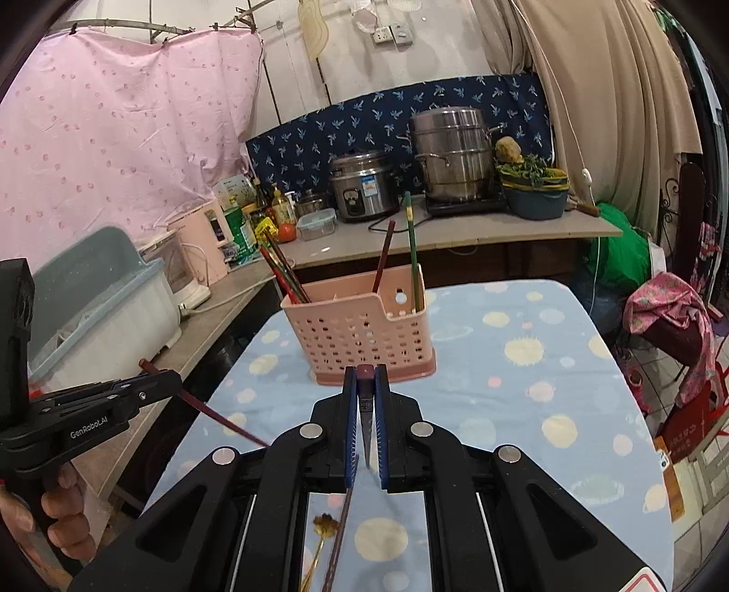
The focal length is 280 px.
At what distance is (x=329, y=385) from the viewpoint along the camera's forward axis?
422 mm

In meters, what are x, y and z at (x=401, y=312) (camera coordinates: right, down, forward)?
(0.050, 0.009, 0.400)

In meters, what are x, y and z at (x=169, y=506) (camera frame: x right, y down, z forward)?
(-0.048, 0.049, 0.042)

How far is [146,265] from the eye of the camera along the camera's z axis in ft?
1.709

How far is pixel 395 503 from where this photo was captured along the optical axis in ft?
0.790

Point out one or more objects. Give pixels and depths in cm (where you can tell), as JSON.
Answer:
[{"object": "counter", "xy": [456, 232], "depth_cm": 75.3}, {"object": "light blue bin", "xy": [100, 301]}, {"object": "steel pot", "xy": [451, 153], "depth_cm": 75.9}, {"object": "rice cooker", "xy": [362, 187], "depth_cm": 95.5}]

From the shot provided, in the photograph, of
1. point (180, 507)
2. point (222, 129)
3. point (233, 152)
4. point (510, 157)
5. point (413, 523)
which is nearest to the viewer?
point (180, 507)

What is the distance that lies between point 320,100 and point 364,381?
4.767 feet

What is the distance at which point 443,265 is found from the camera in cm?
85.2

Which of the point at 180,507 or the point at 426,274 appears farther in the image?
the point at 426,274

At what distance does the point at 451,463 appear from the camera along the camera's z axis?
0.064 m

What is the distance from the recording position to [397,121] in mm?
1027

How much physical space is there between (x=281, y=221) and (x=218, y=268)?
1.485ft

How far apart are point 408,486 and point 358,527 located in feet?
0.784

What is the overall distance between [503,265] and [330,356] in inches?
27.46

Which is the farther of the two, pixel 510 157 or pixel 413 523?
pixel 510 157

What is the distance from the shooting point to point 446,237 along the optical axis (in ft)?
2.418

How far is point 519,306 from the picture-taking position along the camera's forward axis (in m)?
0.458
